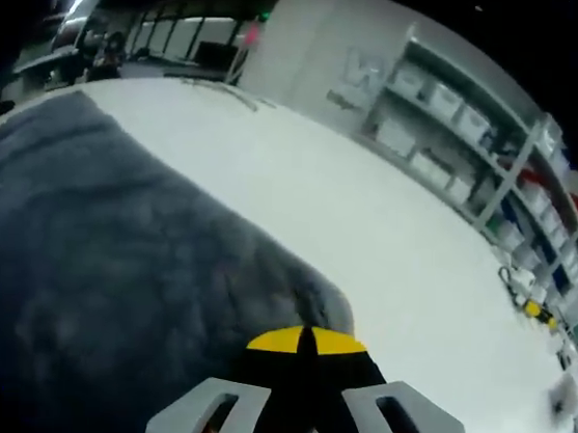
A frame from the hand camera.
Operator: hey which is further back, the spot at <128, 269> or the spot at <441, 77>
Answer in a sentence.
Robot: The spot at <441, 77> is further away.
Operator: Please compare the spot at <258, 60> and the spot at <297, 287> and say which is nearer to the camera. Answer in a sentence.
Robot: The nearer one is the spot at <297, 287>.
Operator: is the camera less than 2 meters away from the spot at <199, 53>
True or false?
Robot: False
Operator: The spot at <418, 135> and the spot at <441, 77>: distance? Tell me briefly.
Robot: Around 0.78 meters, point to point.
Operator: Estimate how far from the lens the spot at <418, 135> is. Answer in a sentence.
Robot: The camera is 2.05 meters from the spot at <418, 135>.
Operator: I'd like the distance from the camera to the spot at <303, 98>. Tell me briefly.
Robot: 2.40 meters, roughly.
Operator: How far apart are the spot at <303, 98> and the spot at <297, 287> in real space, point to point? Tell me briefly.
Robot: Just about 2.71 meters.
